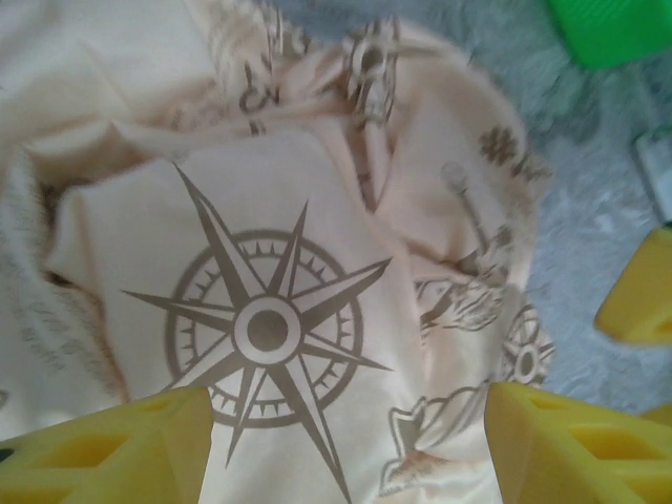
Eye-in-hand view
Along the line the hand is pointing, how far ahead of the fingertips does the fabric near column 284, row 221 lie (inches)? The gripper's remaining advance to be level with the fabric near column 284, row 221 is 2.9 inches.
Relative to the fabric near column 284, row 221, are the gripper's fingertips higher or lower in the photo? The gripper's fingertips are lower in the photo.
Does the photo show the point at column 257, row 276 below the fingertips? No.
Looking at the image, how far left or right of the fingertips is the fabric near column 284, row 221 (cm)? The left/right gap between the gripper fingers and the fabric near column 284, row 221 measures 2.3 centimeters to the left.
